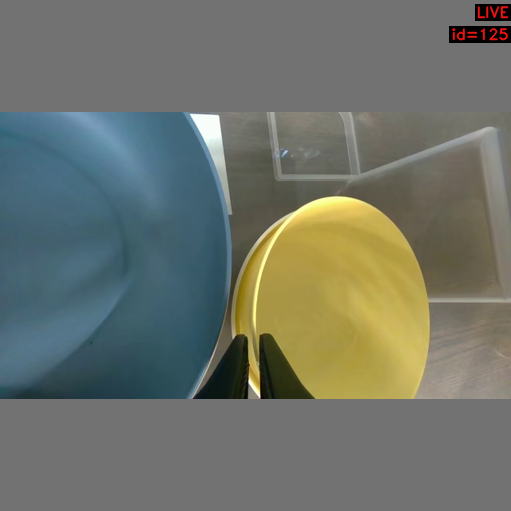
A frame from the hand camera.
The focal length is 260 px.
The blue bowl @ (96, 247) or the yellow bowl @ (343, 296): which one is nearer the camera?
the blue bowl

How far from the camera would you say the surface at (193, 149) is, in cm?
11.2 cm

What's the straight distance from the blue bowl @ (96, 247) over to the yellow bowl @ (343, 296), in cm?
14.1 cm

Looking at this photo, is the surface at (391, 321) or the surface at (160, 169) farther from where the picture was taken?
the surface at (391, 321)

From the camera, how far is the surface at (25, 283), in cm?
12.1 cm

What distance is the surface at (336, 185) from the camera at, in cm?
21.3 cm

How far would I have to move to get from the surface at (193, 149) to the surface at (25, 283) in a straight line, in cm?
10.1 cm

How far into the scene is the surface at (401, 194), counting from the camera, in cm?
23.6 cm

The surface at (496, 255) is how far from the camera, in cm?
27.1 cm

